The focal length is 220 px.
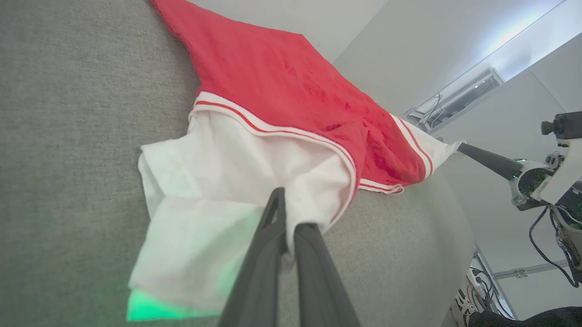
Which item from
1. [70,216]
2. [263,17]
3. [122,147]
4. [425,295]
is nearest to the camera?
[70,216]

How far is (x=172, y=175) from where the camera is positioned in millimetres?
132

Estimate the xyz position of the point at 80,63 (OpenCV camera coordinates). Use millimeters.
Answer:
(-138, -63, 142)

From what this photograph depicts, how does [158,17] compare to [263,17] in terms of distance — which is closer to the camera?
[158,17]

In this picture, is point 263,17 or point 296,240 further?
point 263,17

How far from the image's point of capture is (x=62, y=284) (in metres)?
0.093

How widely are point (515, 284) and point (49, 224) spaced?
5.074ft

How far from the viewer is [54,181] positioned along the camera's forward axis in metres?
0.107

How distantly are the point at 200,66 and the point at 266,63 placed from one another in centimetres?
9.2

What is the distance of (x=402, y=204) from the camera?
11.70 inches

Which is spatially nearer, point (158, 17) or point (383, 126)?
point (158, 17)

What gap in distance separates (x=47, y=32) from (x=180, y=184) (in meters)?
0.141

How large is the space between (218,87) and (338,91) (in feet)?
0.641

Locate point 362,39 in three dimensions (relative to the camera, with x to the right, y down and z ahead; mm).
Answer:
(233, -380, 709)

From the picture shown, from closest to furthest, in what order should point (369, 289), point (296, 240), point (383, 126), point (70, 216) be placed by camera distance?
point (296, 240)
point (70, 216)
point (369, 289)
point (383, 126)

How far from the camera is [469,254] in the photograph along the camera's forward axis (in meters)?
0.400

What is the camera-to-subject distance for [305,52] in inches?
13.19

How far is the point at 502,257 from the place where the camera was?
1010 mm

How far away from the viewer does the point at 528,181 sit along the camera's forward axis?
0.922ft

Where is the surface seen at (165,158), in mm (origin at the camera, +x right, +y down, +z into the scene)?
(-75, 0, 136)

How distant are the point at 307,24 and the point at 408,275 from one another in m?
0.593

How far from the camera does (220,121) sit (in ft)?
0.506

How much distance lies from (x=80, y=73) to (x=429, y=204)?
446 mm
